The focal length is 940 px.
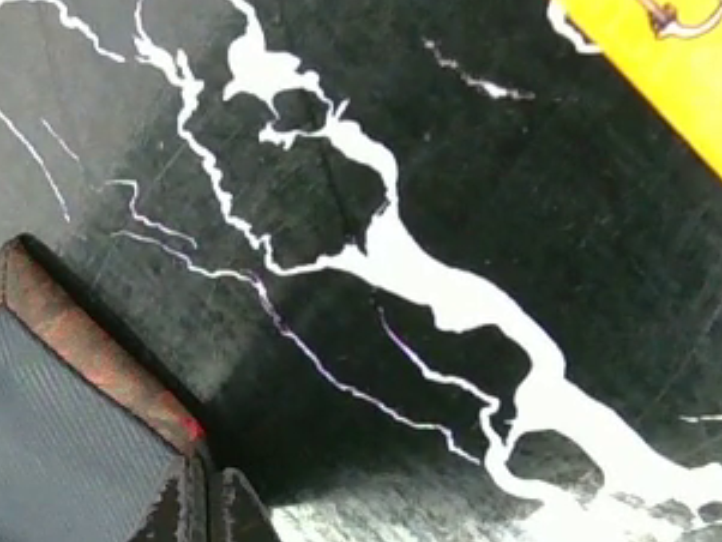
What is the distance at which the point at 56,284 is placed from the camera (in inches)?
5.70

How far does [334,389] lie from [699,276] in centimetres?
5.0

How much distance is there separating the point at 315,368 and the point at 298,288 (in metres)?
0.012

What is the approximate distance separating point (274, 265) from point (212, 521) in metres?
0.038

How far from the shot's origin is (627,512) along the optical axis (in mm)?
132

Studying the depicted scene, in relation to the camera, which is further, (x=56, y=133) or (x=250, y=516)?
(x=56, y=133)

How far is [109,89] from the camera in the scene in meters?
0.130

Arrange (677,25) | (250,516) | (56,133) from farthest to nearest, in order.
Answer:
(56,133), (250,516), (677,25)

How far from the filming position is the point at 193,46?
0.124 meters

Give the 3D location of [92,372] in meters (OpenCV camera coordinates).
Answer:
(-0.043, 0.016, 0.145)

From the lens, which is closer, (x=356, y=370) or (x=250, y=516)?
(x=250, y=516)

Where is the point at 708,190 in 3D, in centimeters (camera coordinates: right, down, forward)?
(3.9, -0.9, 11.4)

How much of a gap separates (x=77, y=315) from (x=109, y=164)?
2.6 centimetres

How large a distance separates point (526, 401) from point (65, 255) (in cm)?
7.2

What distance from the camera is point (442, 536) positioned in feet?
0.465

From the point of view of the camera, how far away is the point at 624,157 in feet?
0.378

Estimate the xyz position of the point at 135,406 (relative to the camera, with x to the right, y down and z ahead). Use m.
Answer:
(-0.036, 0.021, 0.146)

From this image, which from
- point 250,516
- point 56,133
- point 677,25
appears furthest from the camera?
point 56,133

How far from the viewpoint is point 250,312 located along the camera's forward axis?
137mm

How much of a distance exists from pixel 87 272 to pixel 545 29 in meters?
0.074

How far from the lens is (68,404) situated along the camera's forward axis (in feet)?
0.489

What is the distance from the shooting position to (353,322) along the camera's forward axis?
0.133 meters
